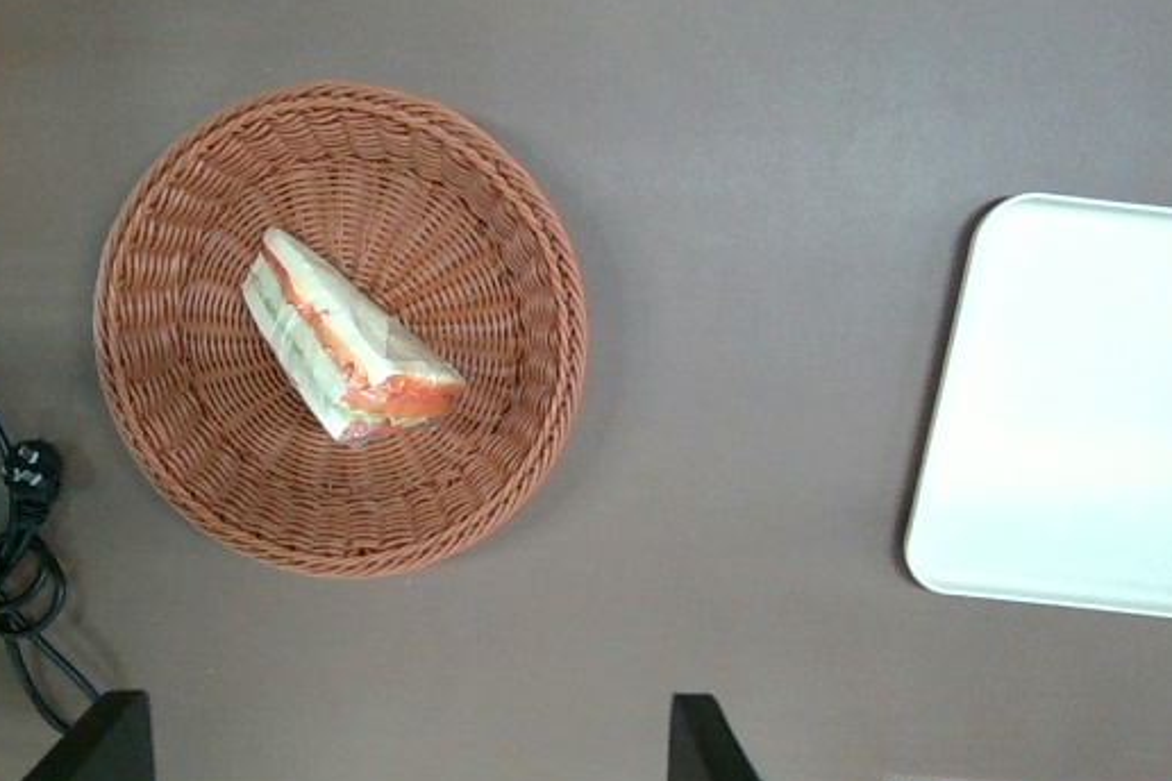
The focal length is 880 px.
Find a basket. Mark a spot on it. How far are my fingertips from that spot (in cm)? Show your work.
Where the fingertips would meet: at (417, 707), depth ≈ 16.3 cm
Basket: at (182, 210), depth ≈ 52.4 cm
Forward = object depth - fingertip depth = 52.4 - 16.3 = 36.1 cm
Right of the fingertips ≈ -16.7 cm
Down from the fingertips ≈ -18.1 cm
Total distance = √(forward² + right² + down²) = √(36.1² + (-16.7)² + (-18.1)²) = 43.7 cm
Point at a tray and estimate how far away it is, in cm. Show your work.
Pixel: (1080, 402)
Edges: (1050, 603), (1092, 202)
Span in the image = √((1092 - 1050)² + (603 - 202)²) = 403 px
Actual span ≈ 26.8 cm
Depth = focal length × actual span / span in the image = 880 × 26.8 / 403 = 58.5 cm
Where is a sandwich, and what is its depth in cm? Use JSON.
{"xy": [346, 341], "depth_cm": 46.4}
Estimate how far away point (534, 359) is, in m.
0.546
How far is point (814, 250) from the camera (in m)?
0.558
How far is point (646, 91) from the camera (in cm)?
54.0
